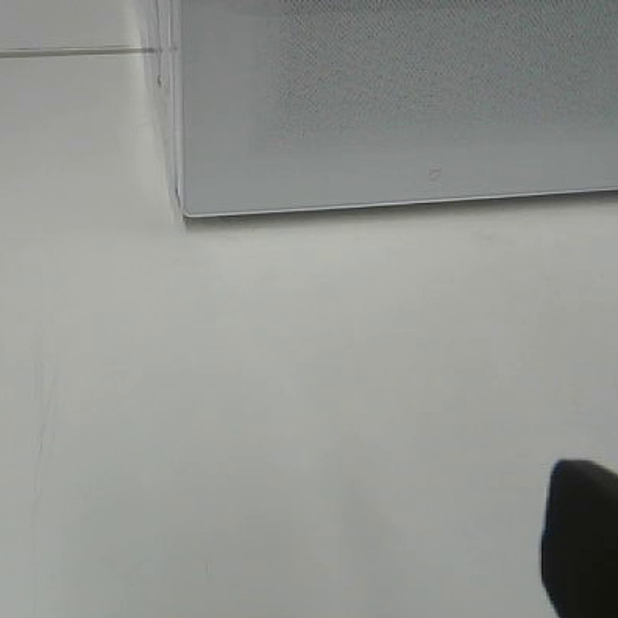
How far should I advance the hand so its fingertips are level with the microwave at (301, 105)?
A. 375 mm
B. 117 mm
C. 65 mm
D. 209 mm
A. 375 mm
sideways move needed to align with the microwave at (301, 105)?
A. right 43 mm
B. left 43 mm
A. right 43 mm
